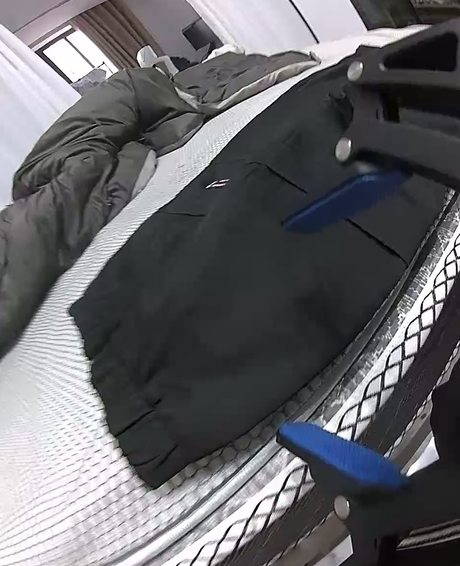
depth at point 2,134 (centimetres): 154
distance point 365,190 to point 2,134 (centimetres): 252
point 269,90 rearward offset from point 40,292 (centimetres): 22
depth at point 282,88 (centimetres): 76
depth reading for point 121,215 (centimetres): 68
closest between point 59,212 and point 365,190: point 365,190
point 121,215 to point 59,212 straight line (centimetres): 15
